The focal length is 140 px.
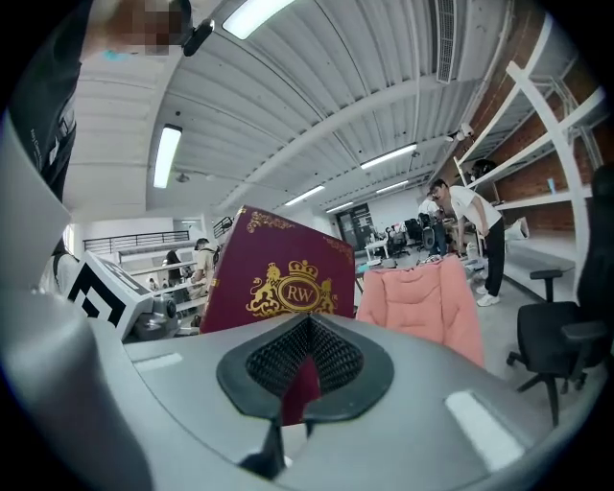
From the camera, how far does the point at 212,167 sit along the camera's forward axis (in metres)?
2.168

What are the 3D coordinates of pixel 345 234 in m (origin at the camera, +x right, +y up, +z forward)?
(1.435, 0.304, 5.527)

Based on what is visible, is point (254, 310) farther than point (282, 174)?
No

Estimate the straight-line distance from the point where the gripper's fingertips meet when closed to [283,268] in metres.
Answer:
0.051

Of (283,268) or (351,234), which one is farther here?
(351,234)

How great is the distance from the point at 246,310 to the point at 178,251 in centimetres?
378.1

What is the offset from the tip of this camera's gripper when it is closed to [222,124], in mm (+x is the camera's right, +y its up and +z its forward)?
(-1145, 1621, 1320)

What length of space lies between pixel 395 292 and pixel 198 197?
13.311 feet

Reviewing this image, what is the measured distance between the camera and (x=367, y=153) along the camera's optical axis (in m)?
3.088

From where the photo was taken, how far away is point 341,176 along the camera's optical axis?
13.166ft

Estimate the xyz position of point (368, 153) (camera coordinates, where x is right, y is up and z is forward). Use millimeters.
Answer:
(1475, 2183, 3099)

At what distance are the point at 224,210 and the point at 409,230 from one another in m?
6.278

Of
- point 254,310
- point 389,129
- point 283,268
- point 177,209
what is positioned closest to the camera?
point 254,310

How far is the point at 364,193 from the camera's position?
5.139 m

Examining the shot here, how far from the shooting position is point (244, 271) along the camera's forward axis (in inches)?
4.95

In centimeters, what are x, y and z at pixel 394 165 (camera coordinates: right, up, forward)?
(274.0, 246.1, 391.5)

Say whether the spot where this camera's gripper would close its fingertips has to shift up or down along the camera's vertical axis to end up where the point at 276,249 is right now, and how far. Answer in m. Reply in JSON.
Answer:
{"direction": "up", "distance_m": 0.045}

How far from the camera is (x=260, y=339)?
0.221ft

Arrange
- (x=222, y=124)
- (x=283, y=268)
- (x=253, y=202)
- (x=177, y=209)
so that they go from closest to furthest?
(x=283, y=268), (x=222, y=124), (x=177, y=209), (x=253, y=202)

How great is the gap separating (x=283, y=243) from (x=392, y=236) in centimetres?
582.9

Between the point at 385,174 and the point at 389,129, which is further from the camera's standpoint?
the point at 385,174

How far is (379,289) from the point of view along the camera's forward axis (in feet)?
2.947

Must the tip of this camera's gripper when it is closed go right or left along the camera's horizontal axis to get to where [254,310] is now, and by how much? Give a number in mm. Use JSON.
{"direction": "left", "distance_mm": 42}

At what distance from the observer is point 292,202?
4053 mm

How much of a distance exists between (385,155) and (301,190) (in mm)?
2629

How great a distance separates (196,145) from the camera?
1554 mm

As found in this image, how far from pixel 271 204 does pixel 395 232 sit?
469.0 centimetres
